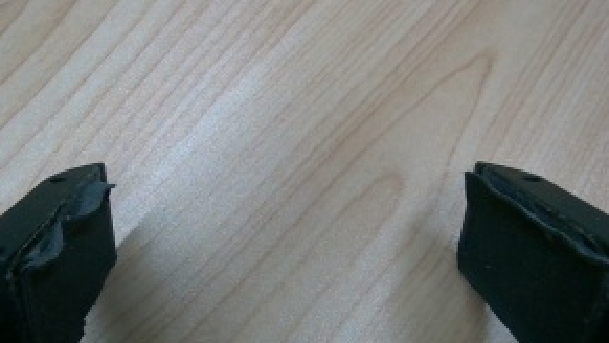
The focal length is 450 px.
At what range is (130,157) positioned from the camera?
0.107 meters

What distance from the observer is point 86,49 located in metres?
0.121

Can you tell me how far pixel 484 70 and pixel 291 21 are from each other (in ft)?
0.178

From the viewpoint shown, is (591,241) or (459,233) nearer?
(591,241)

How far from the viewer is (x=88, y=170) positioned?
0.276 feet

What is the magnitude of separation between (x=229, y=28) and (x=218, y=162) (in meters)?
0.043

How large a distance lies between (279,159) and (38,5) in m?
0.086

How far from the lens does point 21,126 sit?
108 mm

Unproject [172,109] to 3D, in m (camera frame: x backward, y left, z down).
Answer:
(-0.115, 0.034, -0.016)

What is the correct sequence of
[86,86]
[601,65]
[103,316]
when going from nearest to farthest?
[103,316] → [86,86] → [601,65]

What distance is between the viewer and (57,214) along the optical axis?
0.069m

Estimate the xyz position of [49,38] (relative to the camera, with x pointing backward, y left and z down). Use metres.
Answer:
(-0.122, 0.071, -0.037)

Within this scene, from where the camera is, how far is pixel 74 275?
0.071m

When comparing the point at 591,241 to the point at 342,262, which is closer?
the point at 591,241

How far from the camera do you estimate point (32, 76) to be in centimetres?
11.5

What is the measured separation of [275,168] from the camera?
4.33 inches

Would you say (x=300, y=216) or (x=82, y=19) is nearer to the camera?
(x=300, y=216)

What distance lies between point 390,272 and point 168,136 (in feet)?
0.203

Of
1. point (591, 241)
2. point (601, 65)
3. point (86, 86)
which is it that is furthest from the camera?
point (601, 65)

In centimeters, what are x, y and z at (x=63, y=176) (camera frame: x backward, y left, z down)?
(-8.2, 4.6, 0.1)

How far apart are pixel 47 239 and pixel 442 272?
0.080m

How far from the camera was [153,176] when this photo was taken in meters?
0.105

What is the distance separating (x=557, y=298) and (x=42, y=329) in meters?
0.077
